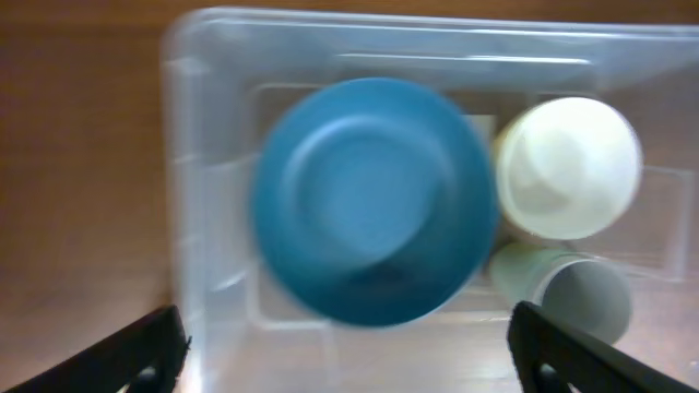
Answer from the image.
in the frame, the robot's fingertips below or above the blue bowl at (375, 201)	below
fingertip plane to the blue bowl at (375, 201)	9 inches
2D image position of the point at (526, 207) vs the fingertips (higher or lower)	higher
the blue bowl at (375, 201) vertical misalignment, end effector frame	down 3 inches
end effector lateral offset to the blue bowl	right 1 inch
